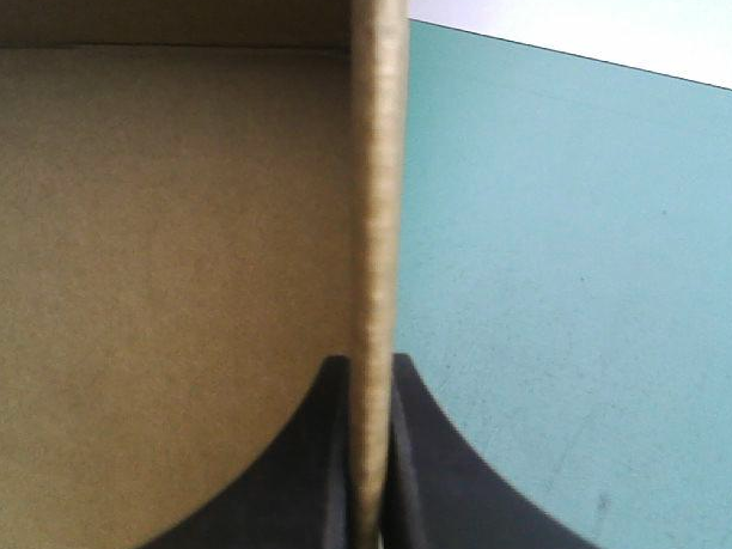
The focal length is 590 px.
depth at point 715,476: 37 centimeters
point 525,506 depth from viewpoint: 7 centimeters
direct distance point 715,476–point 554,191: 22 centimeters
lens-to-point 486,431 distance: 39 centimeters
depth to point 699,286: 43 centimeters
lens-to-point 443,451 distance: 9 centimeters
